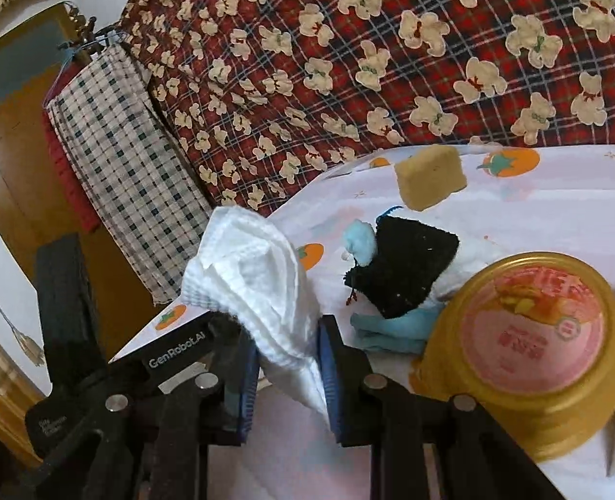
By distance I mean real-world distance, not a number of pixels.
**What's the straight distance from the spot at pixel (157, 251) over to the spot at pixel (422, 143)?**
934 mm

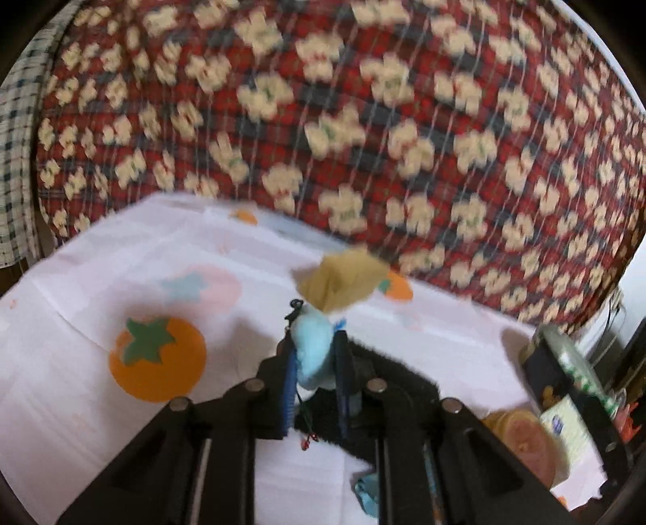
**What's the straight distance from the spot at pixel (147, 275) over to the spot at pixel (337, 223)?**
269 mm

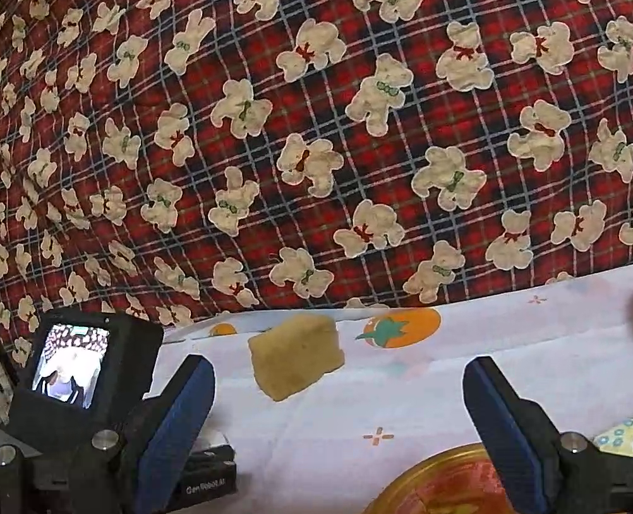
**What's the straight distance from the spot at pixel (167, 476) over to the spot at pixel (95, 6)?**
655 mm

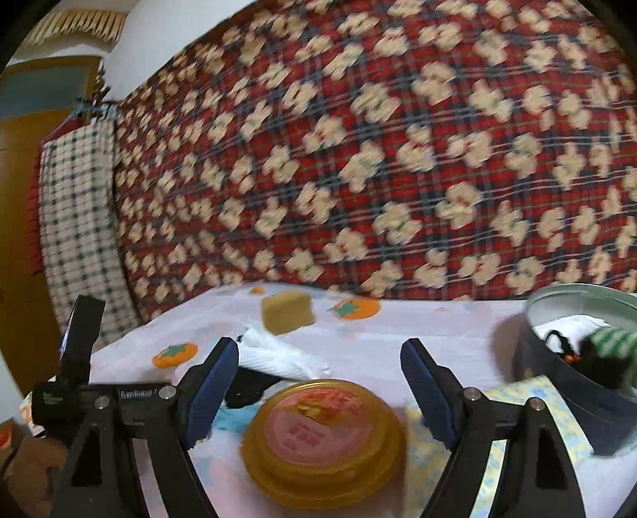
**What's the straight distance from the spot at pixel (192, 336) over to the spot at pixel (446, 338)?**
431 mm

